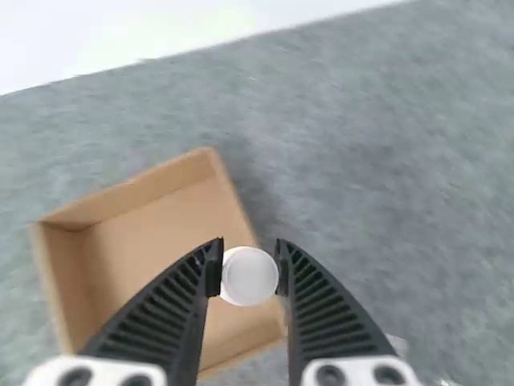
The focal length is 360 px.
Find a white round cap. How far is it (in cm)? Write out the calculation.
Position in the image: (250, 271)
Opposite edges: (247, 305), (252, 248)
Apparent span = sqrt((252 - 247)^2 + (305 - 248)^2) = 57 px
True span ≈ 2.0 cm
Depth = focal length * true span / apparent span = 360 * 2.0 / 57 = 12.6 cm
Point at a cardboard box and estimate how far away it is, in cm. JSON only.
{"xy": [100, 247], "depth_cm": 35.2}
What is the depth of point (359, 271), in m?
0.306
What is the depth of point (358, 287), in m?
0.303
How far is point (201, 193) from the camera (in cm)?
35.1
